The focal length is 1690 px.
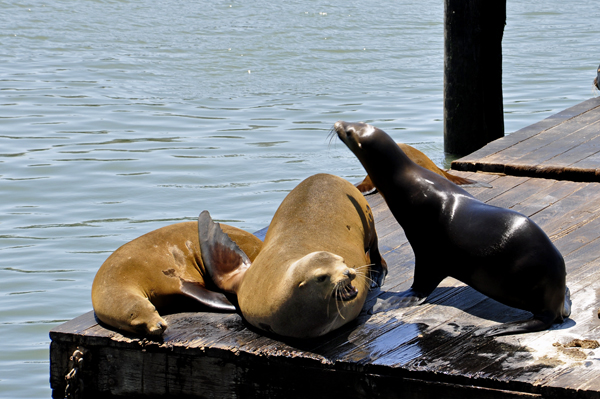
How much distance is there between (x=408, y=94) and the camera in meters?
26.0

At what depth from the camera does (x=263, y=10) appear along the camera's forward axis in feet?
128

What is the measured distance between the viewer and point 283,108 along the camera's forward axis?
2420cm

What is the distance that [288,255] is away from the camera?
297 inches

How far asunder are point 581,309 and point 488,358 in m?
1.00

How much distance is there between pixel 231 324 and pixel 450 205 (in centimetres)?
114

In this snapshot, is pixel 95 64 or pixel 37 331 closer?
pixel 37 331

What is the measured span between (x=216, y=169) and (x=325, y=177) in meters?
9.86

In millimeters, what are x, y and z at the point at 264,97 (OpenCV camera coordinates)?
(-532, -1530, 25406)

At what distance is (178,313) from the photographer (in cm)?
815

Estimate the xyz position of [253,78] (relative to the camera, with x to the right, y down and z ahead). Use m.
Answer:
(-0.76, -1.99, 27.86)

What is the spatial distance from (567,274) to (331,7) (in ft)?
108

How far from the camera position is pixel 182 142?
20.6 metres

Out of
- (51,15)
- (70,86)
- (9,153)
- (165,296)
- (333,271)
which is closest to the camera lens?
(333,271)

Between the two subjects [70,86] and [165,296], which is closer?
[165,296]

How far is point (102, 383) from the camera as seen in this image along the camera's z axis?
25.7 ft

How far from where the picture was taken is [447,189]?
7.93m

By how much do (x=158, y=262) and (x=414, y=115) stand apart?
49.3 feet

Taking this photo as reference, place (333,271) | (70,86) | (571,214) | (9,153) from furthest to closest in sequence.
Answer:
(70,86) → (9,153) → (571,214) → (333,271)

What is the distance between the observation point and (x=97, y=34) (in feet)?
112

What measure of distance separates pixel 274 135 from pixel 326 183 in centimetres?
1274

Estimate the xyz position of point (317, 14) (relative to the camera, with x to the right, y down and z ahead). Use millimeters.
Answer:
(403, -4262, 39031)

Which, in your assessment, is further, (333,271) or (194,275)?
(194,275)
